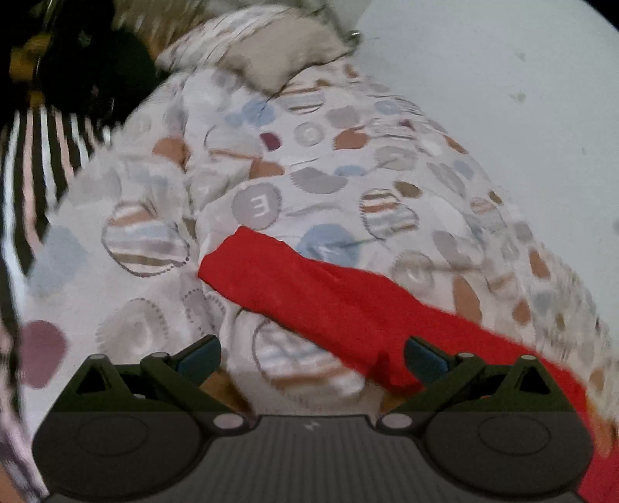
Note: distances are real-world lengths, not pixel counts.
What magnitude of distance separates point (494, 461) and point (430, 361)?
0.245 feet

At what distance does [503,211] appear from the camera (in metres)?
0.460

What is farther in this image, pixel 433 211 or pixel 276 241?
pixel 433 211

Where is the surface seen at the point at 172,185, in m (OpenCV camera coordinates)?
(-0.149, -0.089, 0.271)

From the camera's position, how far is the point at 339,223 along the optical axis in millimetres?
295

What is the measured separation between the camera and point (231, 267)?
0.230 m

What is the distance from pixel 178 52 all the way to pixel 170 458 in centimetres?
66.1

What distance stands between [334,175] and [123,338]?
29.0 centimetres

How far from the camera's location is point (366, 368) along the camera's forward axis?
192mm

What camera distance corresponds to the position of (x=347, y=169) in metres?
0.354

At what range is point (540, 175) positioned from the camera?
37.97 inches

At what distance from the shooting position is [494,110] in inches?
39.46

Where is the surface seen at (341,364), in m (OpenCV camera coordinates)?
(0.021, 0.068, 0.197)

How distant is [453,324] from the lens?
0.799 feet

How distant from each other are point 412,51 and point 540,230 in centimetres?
111.0

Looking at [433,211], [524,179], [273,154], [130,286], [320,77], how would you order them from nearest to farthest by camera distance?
[130,286], [433,211], [273,154], [320,77], [524,179]

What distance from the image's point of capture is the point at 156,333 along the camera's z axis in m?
0.153

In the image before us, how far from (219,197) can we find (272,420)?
276mm

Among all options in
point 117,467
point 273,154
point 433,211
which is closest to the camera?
point 117,467

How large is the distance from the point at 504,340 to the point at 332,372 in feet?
0.690

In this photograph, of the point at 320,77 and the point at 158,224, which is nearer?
the point at 158,224

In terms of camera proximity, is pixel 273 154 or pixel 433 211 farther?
pixel 273 154

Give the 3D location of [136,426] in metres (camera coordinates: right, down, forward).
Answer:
(-0.040, 0.036, 0.049)
